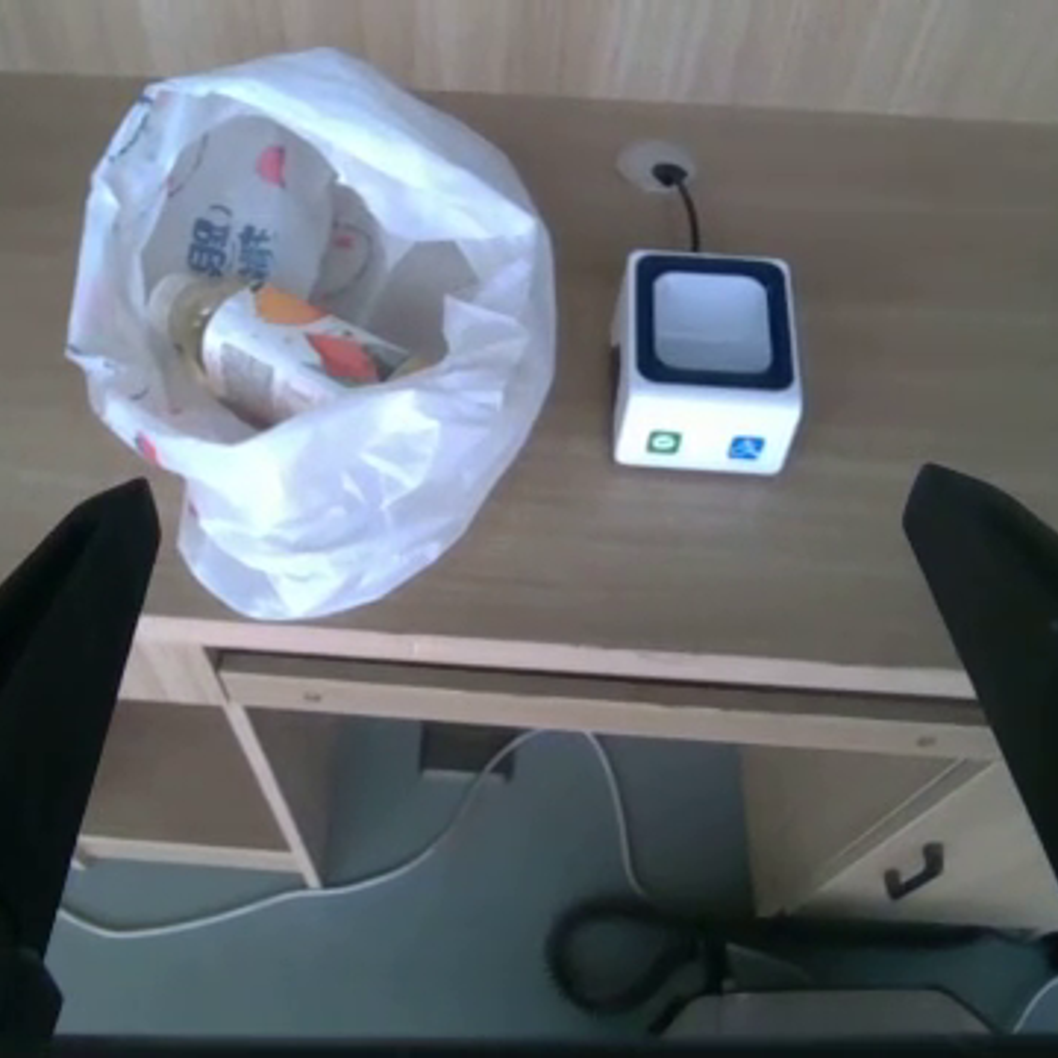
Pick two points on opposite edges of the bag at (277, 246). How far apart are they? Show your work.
Actual span ≈ 28.1 cm
Endpoints: (177, 81), (454, 538)
Apparent span = √((454 − 177)² + (538 − 81)²) = 534 px
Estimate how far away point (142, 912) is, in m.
1.104
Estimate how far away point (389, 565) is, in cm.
47.0
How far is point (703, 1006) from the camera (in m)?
1.050
